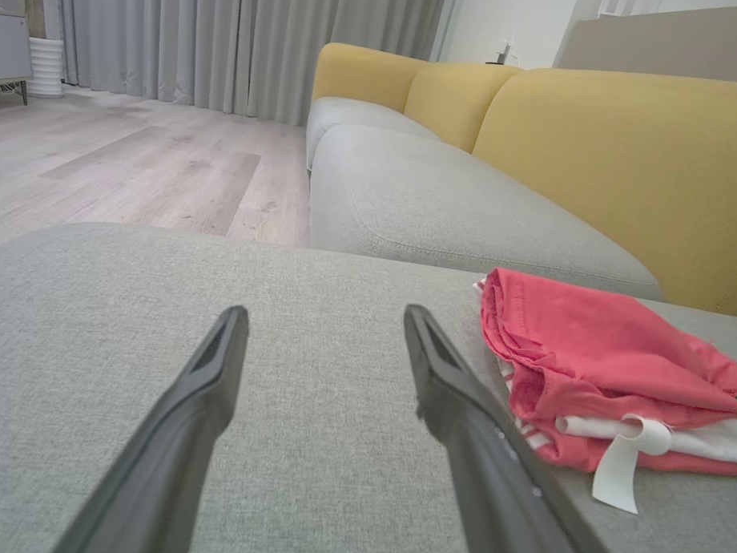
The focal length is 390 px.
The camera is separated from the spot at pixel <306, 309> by 28 cm.
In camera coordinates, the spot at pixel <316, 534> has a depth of 15 cm.
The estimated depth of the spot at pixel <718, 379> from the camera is 28 cm.
